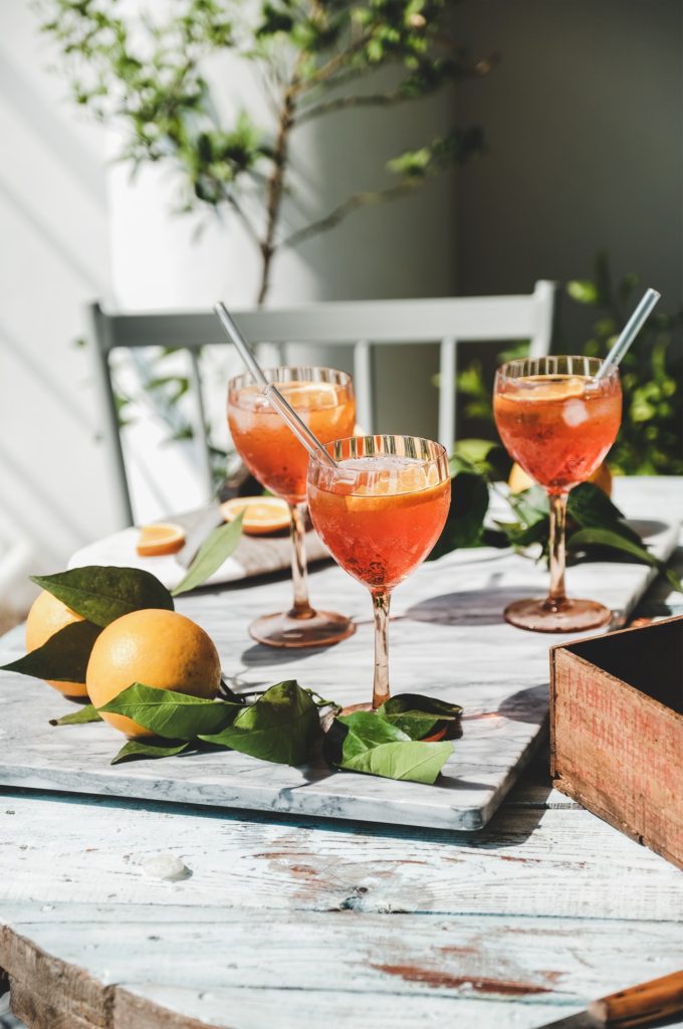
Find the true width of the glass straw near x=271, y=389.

About 8mm.

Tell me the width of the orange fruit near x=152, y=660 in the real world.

About 75mm.

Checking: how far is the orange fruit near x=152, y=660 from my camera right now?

About 939mm.

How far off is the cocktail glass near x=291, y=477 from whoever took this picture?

About 1113mm.

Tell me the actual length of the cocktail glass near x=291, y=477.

About 185mm.

